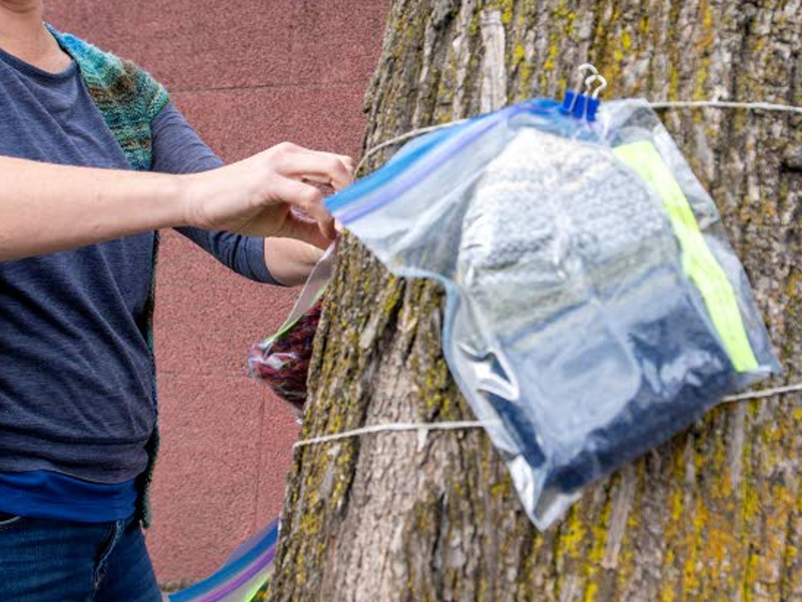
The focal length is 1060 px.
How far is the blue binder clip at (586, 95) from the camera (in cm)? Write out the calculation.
Edges: (593, 65), (575, 118)
Physical size ≈ 4.8 cm
Apparent size = sqrt((593 - 575)^2 + (118 - 65)^2) = 56 px
Depth = focal length * physical size / apparent size = 1060 * 4.8 / 56 = 90.9 cm
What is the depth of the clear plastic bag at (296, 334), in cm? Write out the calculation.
Edges: (329, 248), (294, 409)
Physical size ≈ 20.6 cm
Apparent size = sqrt((329 - 294)^2 + (409 - 248)^2) = 165 px
Depth = focal length * physical size / apparent size = 1060 * 20.6 / 165 = 132.3 cm
